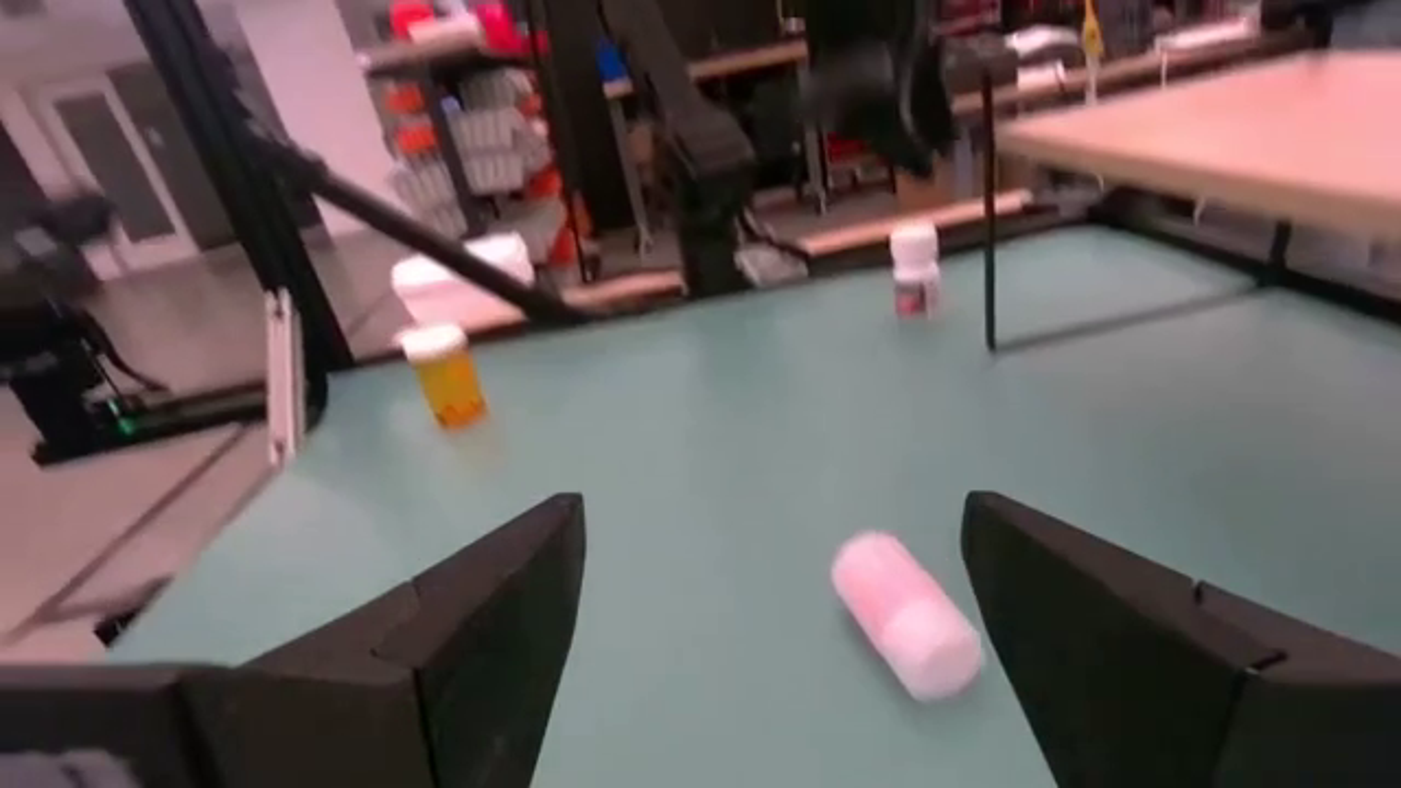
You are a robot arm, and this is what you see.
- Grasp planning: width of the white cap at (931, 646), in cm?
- About 3.0 centimeters, judging by the image.
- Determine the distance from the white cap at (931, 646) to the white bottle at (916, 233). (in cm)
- I'd say 36.0 centimeters.
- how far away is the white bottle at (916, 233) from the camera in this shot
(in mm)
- Maybe 522 millimeters.
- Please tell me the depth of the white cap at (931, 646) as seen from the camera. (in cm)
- Maybe 23.8 centimeters.
